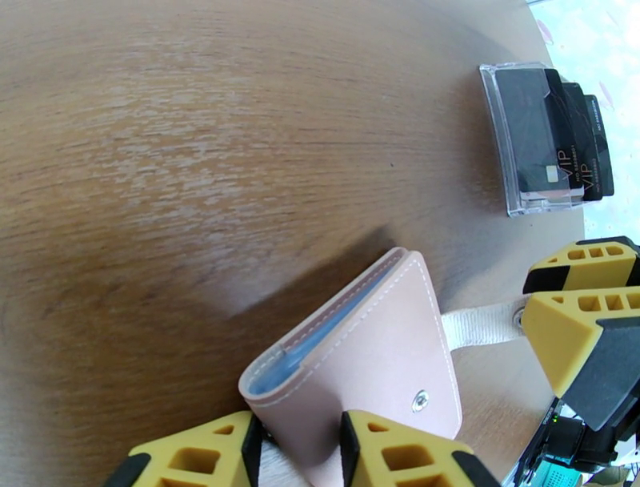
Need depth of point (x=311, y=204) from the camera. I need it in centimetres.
9.9 cm
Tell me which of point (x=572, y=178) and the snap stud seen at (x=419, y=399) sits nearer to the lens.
The snap stud seen at (x=419, y=399)
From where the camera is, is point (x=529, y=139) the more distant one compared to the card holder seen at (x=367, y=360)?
Yes
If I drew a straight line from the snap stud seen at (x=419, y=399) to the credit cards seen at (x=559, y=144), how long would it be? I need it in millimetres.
176 mm
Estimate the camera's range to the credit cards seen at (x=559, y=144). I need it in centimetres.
15.6 cm
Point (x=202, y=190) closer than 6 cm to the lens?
No
